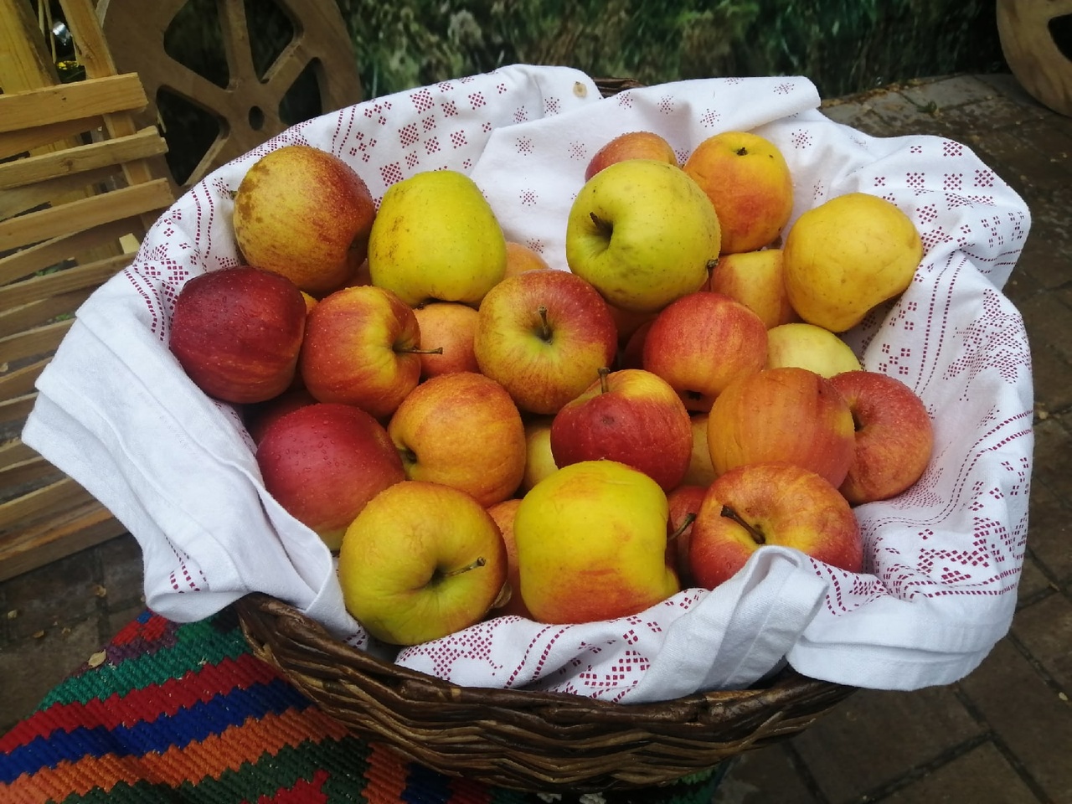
distance from the wicker basket at (528, 718) to the yellow apple at (593, 543) is roughly 8.6 centimetres
The estimated depth of the spot at (741, 670) from the camera is 48.6 centimetres.
As far as I can tell, the wicker basket is 46.3 centimetres from the camera.
From the lens, the yellow apple at (593, 543) is about 51.2 centimetres away.
The nearer to the camera, of the spot at (852, 594) and the spot at (14, 124), is the spot at (852, 594).
The camera depth at the spot at (403, 683) is 47.4 centimetres.
